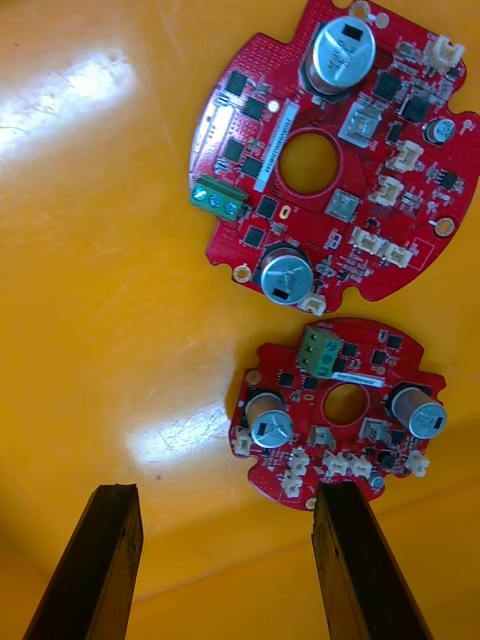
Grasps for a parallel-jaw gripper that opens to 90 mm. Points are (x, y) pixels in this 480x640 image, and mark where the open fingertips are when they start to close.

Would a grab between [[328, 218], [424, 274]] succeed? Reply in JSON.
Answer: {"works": true}

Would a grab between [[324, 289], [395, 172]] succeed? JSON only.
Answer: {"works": false, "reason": "blocked"}

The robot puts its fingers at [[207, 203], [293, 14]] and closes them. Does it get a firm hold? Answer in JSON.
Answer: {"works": false, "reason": "blocked"}

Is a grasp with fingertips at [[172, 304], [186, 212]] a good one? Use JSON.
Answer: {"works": false, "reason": "finger_hits_object"}

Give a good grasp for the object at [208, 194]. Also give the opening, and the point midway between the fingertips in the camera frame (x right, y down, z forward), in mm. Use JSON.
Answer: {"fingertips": [[204, 242], [235, 146]], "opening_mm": 32, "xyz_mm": [-3, -37, 127]}

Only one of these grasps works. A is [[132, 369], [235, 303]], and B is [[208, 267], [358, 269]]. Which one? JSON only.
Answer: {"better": "B", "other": "misses"}

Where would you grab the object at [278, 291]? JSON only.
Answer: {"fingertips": [[228, 283], [339, 255]]}

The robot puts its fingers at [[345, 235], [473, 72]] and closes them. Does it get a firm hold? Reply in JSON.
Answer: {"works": false, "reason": "blocked"}

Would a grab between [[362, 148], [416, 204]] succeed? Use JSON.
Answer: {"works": true}

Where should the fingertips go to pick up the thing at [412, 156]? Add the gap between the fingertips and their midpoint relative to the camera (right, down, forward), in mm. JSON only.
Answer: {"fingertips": [[380, 127], [435, 184]], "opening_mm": 25, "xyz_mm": [55, -48, 120]}

